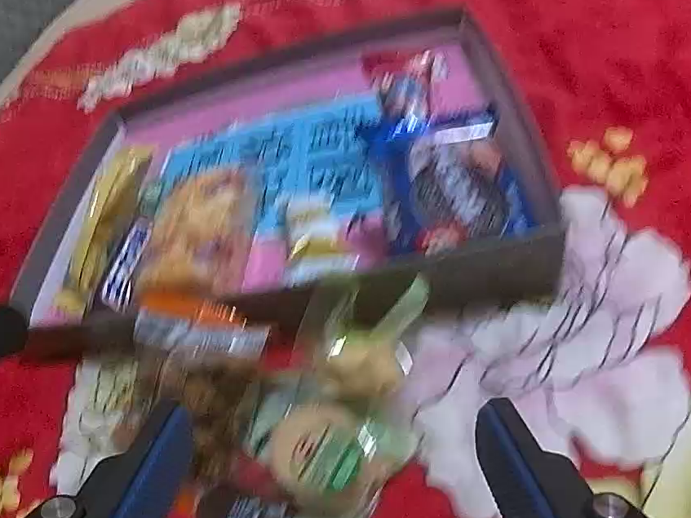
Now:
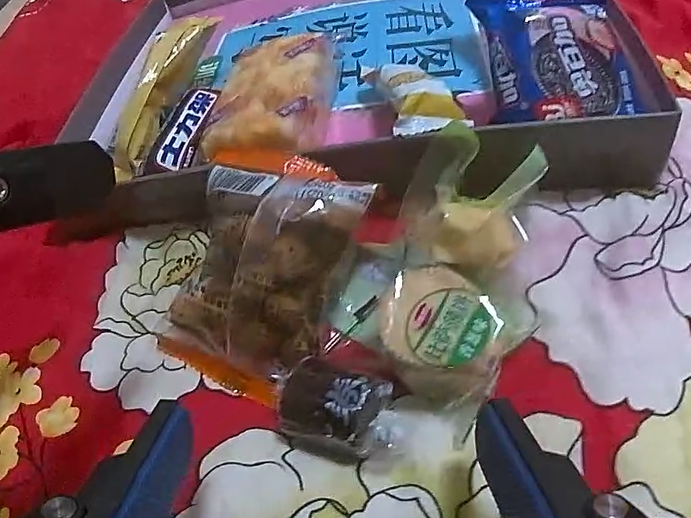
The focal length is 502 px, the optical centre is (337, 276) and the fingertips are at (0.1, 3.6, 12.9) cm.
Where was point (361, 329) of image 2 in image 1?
[261, 456]
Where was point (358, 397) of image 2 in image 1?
out of view
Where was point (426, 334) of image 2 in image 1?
[307, 466]
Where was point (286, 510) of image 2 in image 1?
out of view
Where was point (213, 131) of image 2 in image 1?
[143, 272]
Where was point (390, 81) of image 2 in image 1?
[290, 221]
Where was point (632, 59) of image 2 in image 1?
[531, 165]
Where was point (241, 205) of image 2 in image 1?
[156, 353]
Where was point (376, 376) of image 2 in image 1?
[271, 498]
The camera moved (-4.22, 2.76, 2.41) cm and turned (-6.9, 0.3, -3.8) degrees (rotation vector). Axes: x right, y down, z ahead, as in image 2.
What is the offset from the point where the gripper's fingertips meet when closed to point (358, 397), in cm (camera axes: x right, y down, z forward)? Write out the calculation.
In image 1: out of view, so can't triangulate
Depth by eye ≈ 14.3 cm
Right of the camera = (x − centre x) × depth / focal length = (358 − 337) × 14.3 / 502 = 0.6 cm
Down from the camera = (y − centre y) × depth / focal length = (397 − 276) × 14.3 / 502 = 3.4 cm
From the fingertips = (right, down, depth) − fingertips = (0.6, 3.4, 14.3) − (0.1, 3.6, 12.9) = (0.5, -0.2, 1.4) cm
Between the fingers? maybe
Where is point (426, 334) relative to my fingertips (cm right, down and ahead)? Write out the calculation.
In image 1: (307, 466)
Lens distortion: small
With the camera's turn undone = (307, 466) rotated by (6.9, -0.3, 3.8) degrees = (295, 397)
Shift in x = 295 − 426 = -131 px
Pixels from centre = 295 − 337 = -42 px
Depth = (focal length × move right − pixels from centre × move ahead) / shift = (502 × (-4.22) − (-42) × 2.41) / (-131) = (-2118.44 − (-101.22)) / (-131) = -2017.22 / (-131) = 15.4 cm
Right of the camera = (x − centre x) × depth / focal length = (426 − 337) × 15.4 / 502 = 2.7 cm
Down from the camera = (y − centre y) × depth / focal length = (334 − 276) × 15.4 / 502 = 1.8 cm
From the fingertips = (right, down, depth) − fingertips = (2.7, 1.8, 15.4) − (0.1, 3.6, 12.9) = (2.6, -1.8, 2.5) cm
Between the fingers? no
